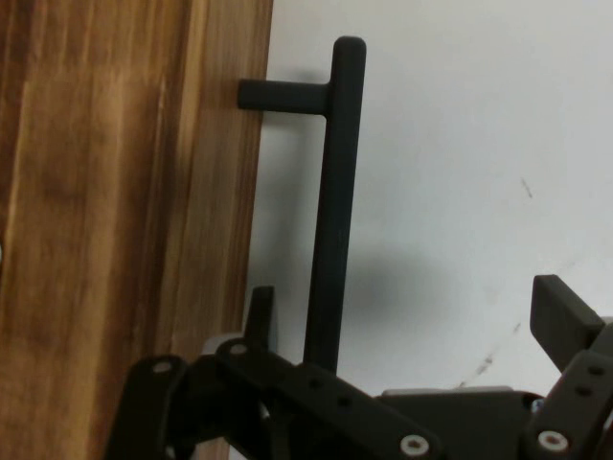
1. Which is at a greater distance from the camera, the handle at (330,240) or the point at (49,186)?
The handle at (330,240)
2. how far apart the handle at (330,240) and the point at (81,89)
I need it in centimetres.
Around 11.3 centimetres
3. Please tell me the depth of the point at (460,133) as seen from the camera. I need it in centimetres.
Around 30.3 centimetres
